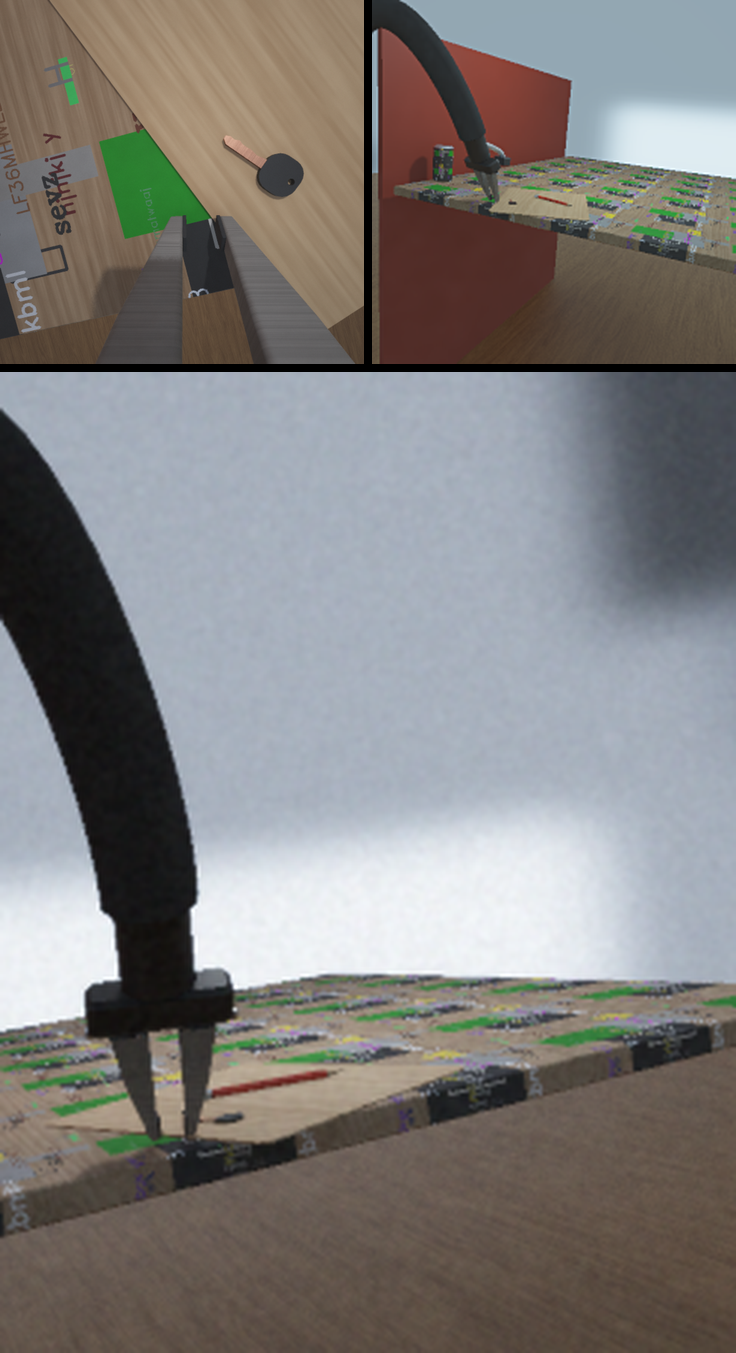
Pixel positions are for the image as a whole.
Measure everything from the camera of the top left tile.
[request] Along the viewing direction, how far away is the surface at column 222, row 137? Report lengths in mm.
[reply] ~100 millimeters
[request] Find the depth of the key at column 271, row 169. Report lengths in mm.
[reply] ~96 millimeters
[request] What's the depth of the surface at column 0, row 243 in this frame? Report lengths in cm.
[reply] ~11 centimeters
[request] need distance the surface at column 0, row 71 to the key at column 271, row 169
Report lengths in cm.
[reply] ~18 centimeters
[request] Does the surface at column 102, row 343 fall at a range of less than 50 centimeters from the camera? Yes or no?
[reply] No
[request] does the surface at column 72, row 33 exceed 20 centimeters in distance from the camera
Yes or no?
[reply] No
